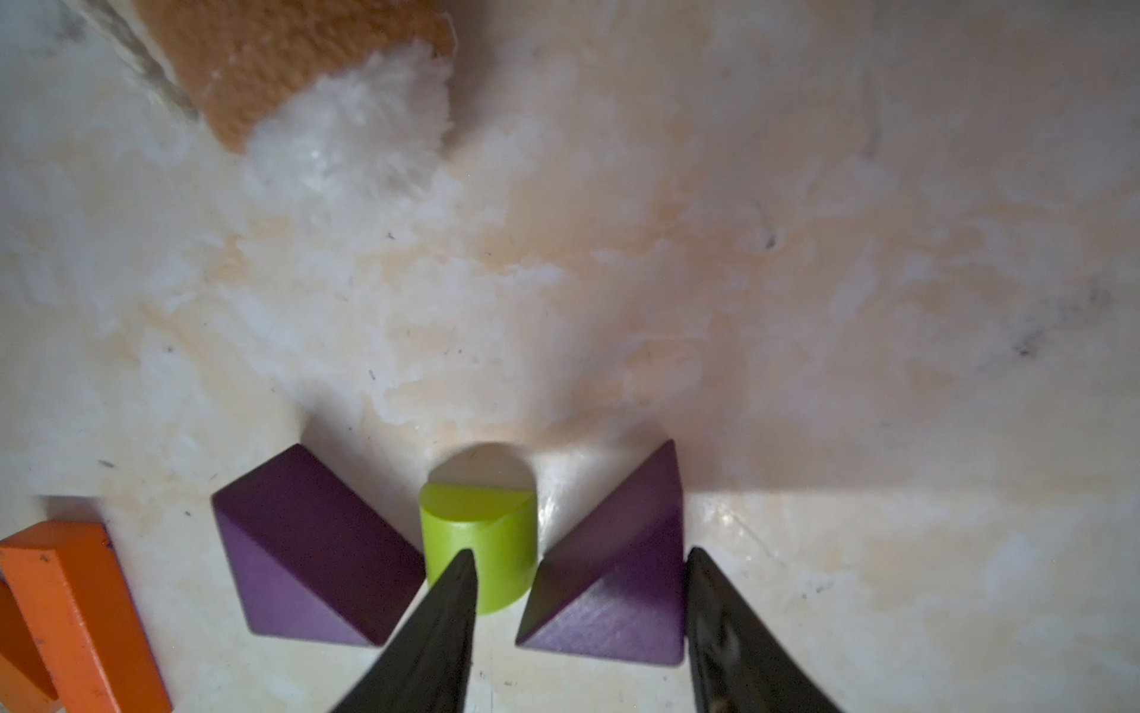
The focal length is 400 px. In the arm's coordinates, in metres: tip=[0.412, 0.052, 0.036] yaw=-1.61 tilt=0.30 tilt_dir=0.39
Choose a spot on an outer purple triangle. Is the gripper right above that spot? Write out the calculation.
Outer purple triangle: pixel (616, 586)
Where the gripper would land: (574, 571)
Offset right in the image ~ 0.010 m
Offset up in the image ~ 0.001 m
Image right, in the arm's axes = (cos(yaw), sin(yaw)) = (cos(-1.61), sin(-1.61)) = (-0.039, -0.999)
Image up, in the arm's axes = (-sin(yaw), cos(yaw)) = (0.999, -0.039)
Move = offset right * image right + offset up * image up = 0.010 * (-0.039, -0.999) + 0.001 * (0.999, -0.039) = (0.001, -0.010) m
New position = tip + move = (0.412, 0.052) + (0.001, -0.010) = (0.413, 0.042) m
Distance to move = sqrt(0.001**2 + (-0.010)**2) = 0.010 m
Lined up (within 0.02 m)? 0.010 < 0.02, so yes
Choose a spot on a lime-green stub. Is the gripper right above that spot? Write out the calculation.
Lime-green stub: pixel (478, 542)
Where the gripper would land: (574, 571)
Offset right in the image ~ -0.027 m
Offset up in the image ~ 0.000 m
Image right, in the arm's axes = (cos(yaw), sin(yaw)) = (cos(-1.61), sin(-1.61)) = (-0.039, -0.999)
Image up, in the arm's axes = (-sin(yaw), cos(yaw)) = (0.999, -0.039)
Move = offset right * image right + offset up * image up = -0.027 * (-0.039, -0.999) + 0.000 * (0.999, -0.039) = (0.001, 0.027) m
New position = tip + move = (0.412, 0.052) + (0.001, 0.027) = (0.413, 0.079) m
Distance to move = sqrt(0.001**2 + 0.027**2) = 0.027 m
Lined up (within 0.02 m)? 0.027 >= 0.02, so no
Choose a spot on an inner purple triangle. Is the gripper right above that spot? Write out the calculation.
Inner purple triangle: pixel (307, 555)
Where the gripper would land: (574, 571)
Offset right in the image ~ -0.075 m
Offset up in the image ~ -0.005 m (measured parallel to the ground, though from here the point appears above the landing spot)
Image right, in the arm's axes = (cos(yaw), sin(yaw)) = (cos(-1.61), sin(-1.61)) = (-0.039, -0.999)
Image up, in the arm's axes = (-sin(yaw), cos(yaw)) = (0.999, -0.039)
Move = offset right * image right + offset up * image up = -0.075 * (-0.039, -0.999) + (-0.005) * (0.999, -0.039) = (-0.002, 0.075) m
New position = tip + move = (0.412, 0.052) + (-0.002, 0.075) = (0.410, 0.127) m
Distance to move = sqrt((-0.002)**2 + 0.075**2) = 0.075 m
Lined up (within 0.02 m)? 0.075 >= 0.02, so no
